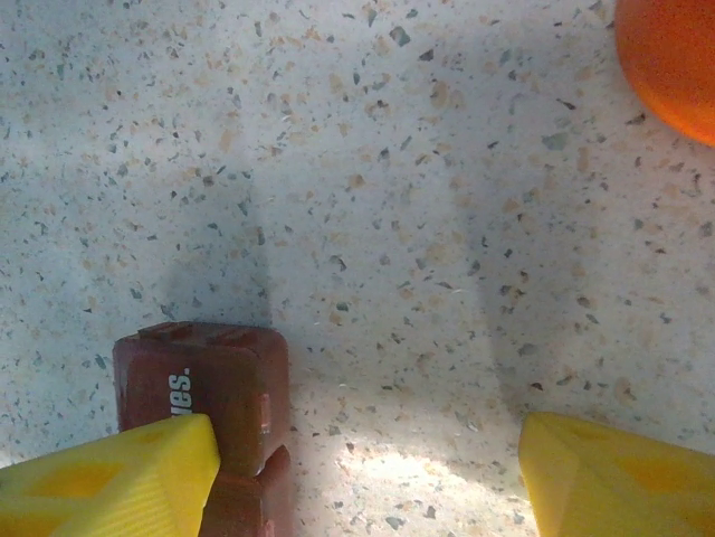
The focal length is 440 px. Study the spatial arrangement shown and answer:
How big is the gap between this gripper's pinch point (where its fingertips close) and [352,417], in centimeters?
1.5

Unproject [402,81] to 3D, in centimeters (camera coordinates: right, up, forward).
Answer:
(1.0, 4.2, 9.6)

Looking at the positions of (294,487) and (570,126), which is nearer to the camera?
(570,126)

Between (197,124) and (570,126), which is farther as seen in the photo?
(197,124)

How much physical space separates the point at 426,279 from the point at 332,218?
26 millimetres

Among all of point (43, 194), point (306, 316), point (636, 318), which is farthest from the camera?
point (43, 194)

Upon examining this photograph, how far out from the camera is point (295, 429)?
113mm

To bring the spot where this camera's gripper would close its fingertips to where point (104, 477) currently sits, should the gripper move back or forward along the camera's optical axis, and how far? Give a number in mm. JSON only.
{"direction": "back", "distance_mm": 24}

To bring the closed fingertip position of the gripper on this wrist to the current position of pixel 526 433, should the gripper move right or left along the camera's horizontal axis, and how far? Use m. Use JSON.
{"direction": "right", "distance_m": 0.033}

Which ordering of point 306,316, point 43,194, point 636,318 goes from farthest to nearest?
point 43,194 → point 306,316 → point 636,318

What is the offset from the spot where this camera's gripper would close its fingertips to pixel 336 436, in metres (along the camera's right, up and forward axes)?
(-0.007, -0.006, 0.017)

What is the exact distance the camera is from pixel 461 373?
0.098 m

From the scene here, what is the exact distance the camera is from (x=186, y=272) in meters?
0.119

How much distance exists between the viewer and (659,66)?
0.076m

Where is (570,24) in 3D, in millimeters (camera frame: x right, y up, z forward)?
(41, 48, 84)

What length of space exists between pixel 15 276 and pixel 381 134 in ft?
0.424

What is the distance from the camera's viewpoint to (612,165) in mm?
84

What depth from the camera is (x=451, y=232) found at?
9.5 centimetres

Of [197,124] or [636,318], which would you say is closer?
[636,318]

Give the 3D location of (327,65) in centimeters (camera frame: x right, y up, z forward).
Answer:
(-0.7, 4.8, 10.1)

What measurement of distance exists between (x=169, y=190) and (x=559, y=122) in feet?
0.319

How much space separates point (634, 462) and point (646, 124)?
0.061 metres

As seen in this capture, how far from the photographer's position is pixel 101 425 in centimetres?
13.5

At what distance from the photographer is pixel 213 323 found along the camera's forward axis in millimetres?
112

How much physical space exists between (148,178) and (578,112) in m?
0.107

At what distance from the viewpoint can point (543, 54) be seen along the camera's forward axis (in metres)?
0.086

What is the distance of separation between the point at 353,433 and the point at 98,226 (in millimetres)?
94
